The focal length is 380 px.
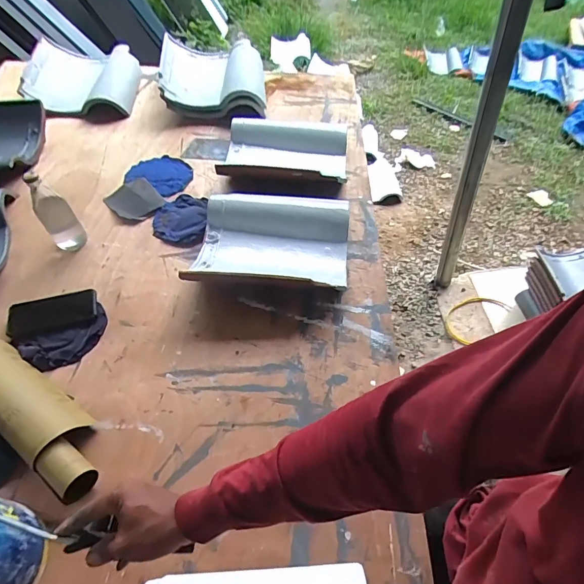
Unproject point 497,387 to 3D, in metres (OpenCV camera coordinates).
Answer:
(0.142, 0.067, 0.254)

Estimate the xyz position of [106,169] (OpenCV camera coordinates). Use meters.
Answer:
(-0.498, -0.324, 1.100)

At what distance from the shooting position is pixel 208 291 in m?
0.777

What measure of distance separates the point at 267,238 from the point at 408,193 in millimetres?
1616

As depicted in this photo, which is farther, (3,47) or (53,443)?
(3,47)

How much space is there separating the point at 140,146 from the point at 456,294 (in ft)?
4.491

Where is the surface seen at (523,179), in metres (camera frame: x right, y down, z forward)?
(1.357, -0.649, 2.255)

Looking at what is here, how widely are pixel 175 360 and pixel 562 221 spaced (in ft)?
7.013

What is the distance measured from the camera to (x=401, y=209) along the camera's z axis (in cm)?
215.5

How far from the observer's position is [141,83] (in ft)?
4.542

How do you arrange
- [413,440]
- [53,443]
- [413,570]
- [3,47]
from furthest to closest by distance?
[3,47] → [53,443] → [413,570] → [413,440]

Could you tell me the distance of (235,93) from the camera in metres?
1.230

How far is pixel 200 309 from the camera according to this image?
2.536 ft

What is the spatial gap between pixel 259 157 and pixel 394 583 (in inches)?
39.83

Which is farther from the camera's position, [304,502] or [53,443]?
[53,443]

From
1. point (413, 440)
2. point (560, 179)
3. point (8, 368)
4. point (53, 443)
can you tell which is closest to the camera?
point (413, 440)

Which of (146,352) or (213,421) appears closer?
(213,421)

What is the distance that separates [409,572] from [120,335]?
0.631 m

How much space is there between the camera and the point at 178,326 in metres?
0.761

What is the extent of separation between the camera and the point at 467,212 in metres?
1.640

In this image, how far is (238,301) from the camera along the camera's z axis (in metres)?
0.780

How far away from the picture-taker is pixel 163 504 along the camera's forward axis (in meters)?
0.392

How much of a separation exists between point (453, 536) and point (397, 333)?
120.7cm
